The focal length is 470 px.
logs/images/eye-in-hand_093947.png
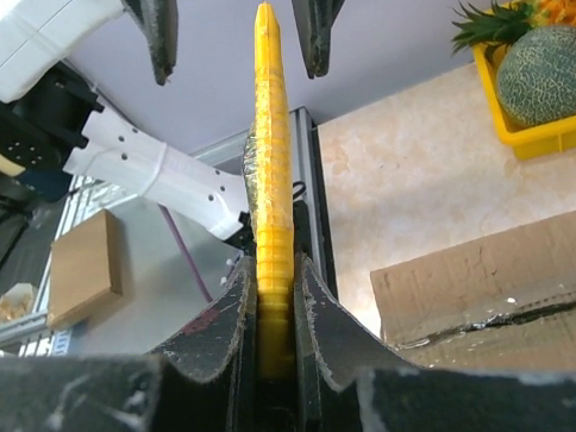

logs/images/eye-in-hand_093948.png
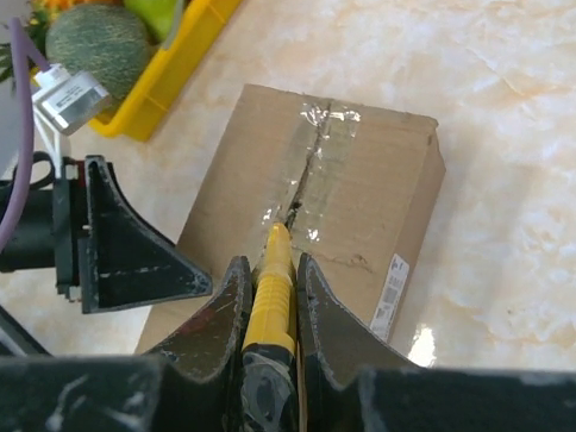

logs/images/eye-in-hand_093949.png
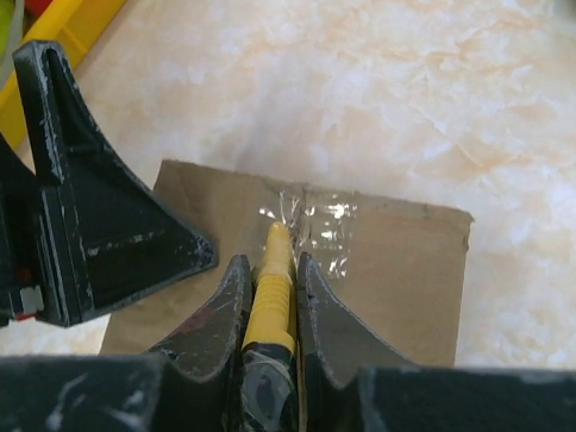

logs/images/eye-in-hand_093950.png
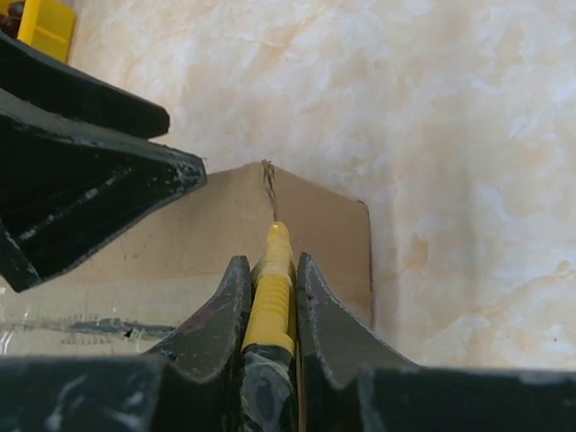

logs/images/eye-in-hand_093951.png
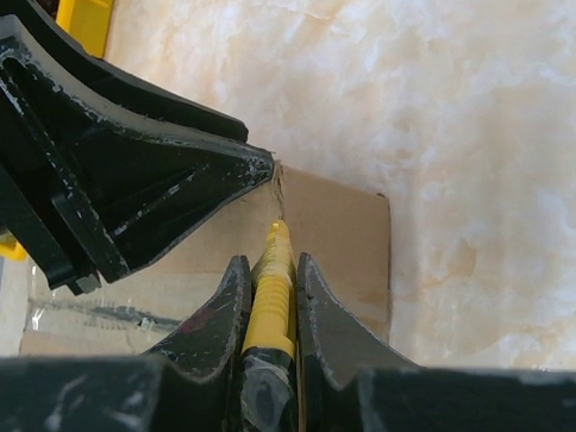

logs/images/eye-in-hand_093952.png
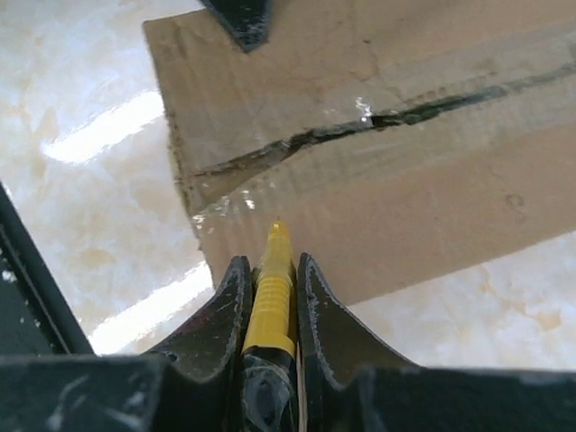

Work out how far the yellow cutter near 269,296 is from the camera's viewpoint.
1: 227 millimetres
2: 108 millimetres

2

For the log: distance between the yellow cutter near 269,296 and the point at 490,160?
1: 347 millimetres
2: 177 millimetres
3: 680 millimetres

2

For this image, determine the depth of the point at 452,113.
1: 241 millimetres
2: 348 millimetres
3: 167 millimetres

1

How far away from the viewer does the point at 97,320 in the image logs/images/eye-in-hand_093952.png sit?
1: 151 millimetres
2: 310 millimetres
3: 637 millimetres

2

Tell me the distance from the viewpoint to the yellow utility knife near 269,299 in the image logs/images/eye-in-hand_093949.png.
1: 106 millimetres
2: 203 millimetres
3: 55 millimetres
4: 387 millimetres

1

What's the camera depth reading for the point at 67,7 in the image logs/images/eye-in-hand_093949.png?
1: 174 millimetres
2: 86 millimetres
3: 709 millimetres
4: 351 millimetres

4

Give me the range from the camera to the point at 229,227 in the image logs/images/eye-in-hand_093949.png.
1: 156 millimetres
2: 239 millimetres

2

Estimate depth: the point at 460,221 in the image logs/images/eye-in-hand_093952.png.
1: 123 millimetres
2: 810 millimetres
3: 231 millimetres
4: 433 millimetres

3

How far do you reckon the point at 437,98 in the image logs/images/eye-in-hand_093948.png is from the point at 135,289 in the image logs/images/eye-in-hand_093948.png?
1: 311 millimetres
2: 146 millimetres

1

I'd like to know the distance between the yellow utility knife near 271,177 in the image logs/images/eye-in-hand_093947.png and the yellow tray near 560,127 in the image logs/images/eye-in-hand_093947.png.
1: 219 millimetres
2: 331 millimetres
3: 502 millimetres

3

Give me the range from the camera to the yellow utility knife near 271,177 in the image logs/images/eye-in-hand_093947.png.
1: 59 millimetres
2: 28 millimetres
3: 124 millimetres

3

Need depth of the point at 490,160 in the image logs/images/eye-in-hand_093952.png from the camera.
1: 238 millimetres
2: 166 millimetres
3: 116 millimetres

1

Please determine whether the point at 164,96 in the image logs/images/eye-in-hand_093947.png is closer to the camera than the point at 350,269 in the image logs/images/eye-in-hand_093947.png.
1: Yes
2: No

2

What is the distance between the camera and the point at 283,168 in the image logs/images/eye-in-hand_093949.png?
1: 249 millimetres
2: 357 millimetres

2

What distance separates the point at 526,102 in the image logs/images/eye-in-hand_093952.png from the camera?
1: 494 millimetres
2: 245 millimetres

2

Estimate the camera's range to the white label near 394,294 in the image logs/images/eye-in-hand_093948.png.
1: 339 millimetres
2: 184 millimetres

1

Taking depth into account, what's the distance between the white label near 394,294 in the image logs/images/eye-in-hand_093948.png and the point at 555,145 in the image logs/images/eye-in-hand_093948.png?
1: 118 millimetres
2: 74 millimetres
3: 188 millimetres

3

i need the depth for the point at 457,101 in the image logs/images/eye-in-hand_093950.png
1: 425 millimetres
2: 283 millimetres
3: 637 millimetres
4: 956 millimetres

2

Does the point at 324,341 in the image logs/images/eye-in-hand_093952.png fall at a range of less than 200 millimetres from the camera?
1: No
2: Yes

2

